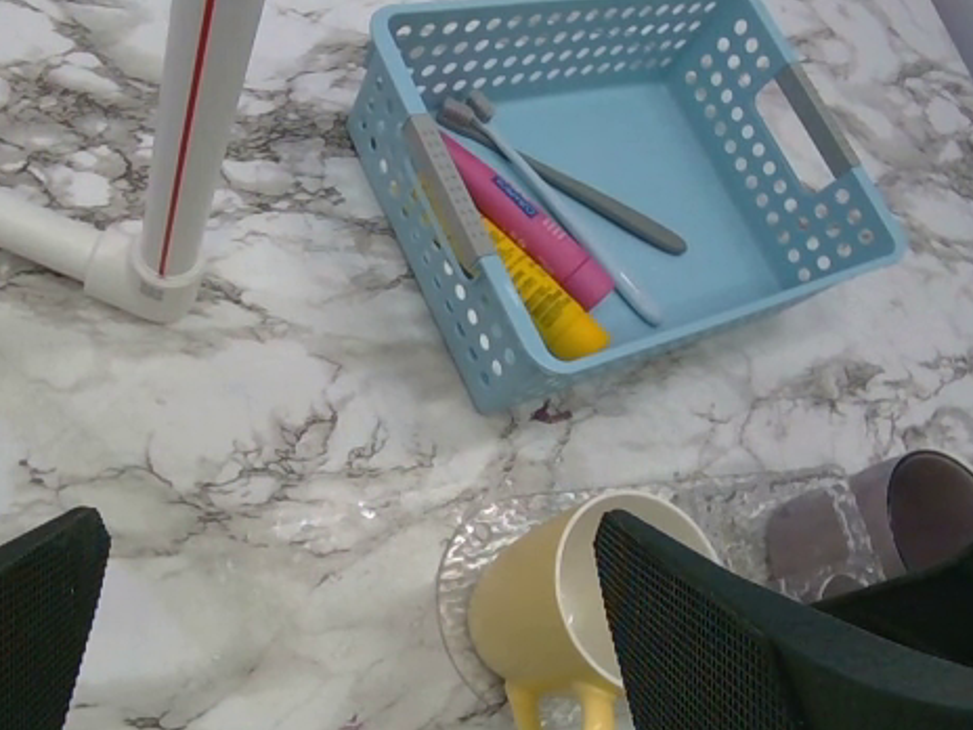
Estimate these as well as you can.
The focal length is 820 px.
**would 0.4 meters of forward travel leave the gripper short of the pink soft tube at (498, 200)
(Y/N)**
N.

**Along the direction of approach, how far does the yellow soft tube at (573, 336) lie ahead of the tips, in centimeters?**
24.5

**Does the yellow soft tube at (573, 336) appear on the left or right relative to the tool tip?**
right

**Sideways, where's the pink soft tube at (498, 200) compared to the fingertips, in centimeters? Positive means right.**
7.0

